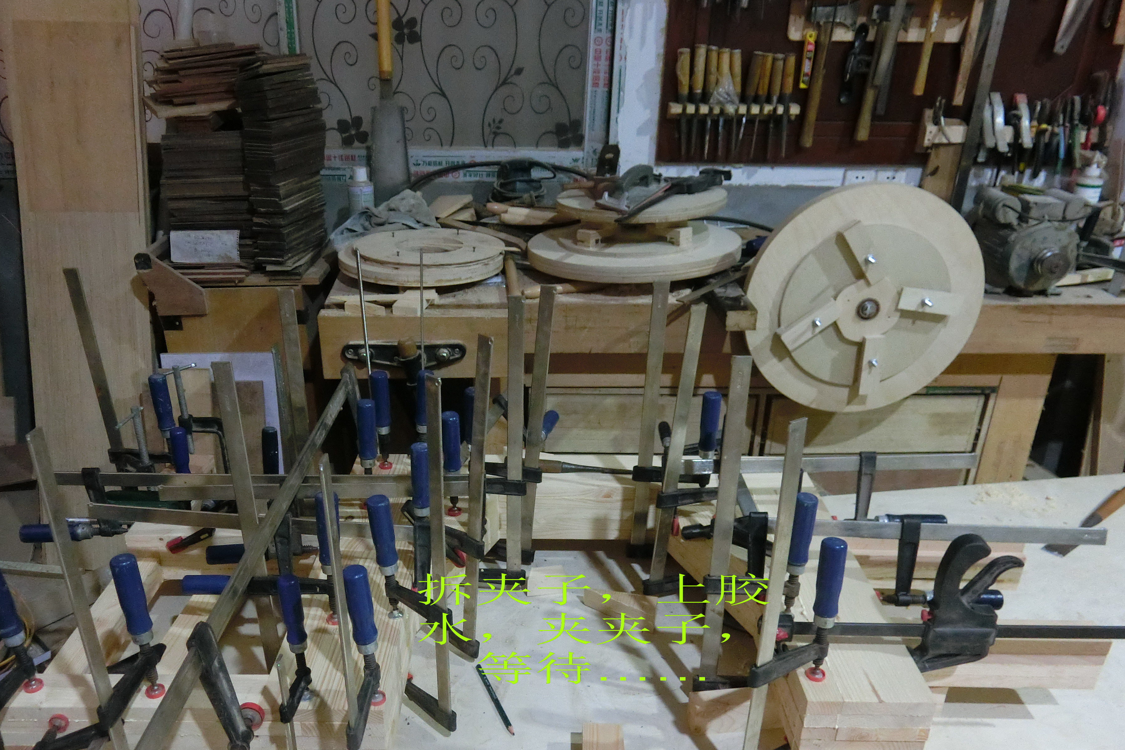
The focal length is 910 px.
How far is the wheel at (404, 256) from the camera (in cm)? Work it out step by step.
Edge pixels: (338, 256), (507, 248)
True size across the line of sight: about 40.5 cm
Apparent size = sqrt((507 - 338)^2 + (256 - 248)^2) = 169 px
Distance = focal length * true size / apparent size = 910 * 40.5 / 169 = 218.1 cm
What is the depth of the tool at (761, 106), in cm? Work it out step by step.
Edge pixels: (773, 56), (751, 154)
True size across the line of sight: about 27.3 cm
Apparent size = sqrt((773 - 751)^2 + (154 - 56)^2) = 100 px
Distance = focal length * true size / apparent size = 910 * 27.3 / 100 = 248.4 cm
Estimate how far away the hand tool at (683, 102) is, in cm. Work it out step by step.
Edge pixels: (683, 47), (683, 156)
True size across the line of sight: about 29.3 cm
Apparent size = 156 - 47 = 109 px
Distance = focal length * true size / apparent size = 910 * 29.3 / 109 = 244.6 cm
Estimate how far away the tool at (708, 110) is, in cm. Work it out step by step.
Edge pixels: (709, 45), (706, 160)
True size across the line of sight: about 30.9 cm
Apparent size = sqrt((709 - 706)^2 + (160 - 45)^2) = 115 px
Distance = focal length * true size / apparent size = 910 * 30.9 / 115 = 244.5 cm
